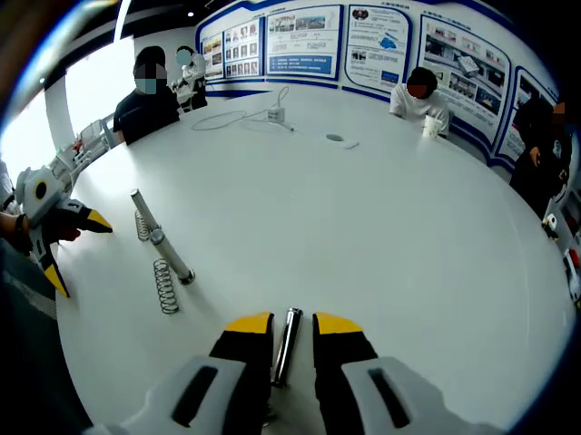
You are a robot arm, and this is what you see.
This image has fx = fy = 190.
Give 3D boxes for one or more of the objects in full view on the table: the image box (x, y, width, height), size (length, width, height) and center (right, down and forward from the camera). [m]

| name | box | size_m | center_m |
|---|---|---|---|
| shiny metal cylinder | [150, 227, 45, 58] | [0.013, 0.012, 0.057] | [-0.090, 0.033, 0.125] |

